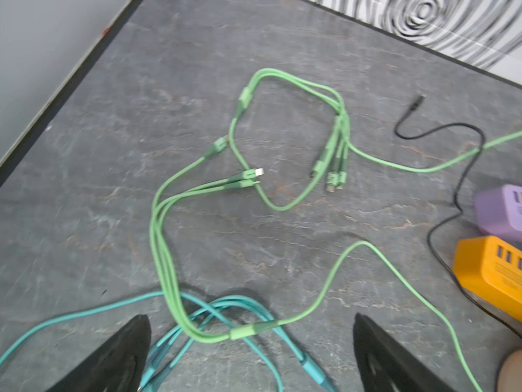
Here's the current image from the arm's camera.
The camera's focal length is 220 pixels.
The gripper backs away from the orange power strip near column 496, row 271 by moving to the left.
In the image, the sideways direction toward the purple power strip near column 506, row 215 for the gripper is right.
